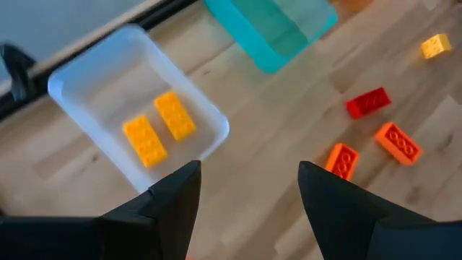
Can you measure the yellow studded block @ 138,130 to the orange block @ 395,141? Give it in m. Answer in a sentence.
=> The yellow studded block @ 138,130 and the orange block @ 395,141 sit about 0.389 metres from each other.
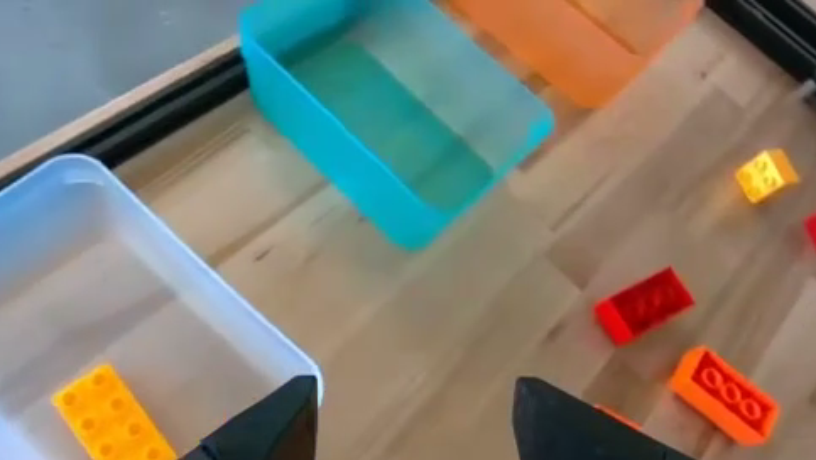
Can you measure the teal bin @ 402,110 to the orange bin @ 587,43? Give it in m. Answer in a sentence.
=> The teal bin @ 402,110 and the orange bin @ 587,43 sit about 0.151 metres from each other.
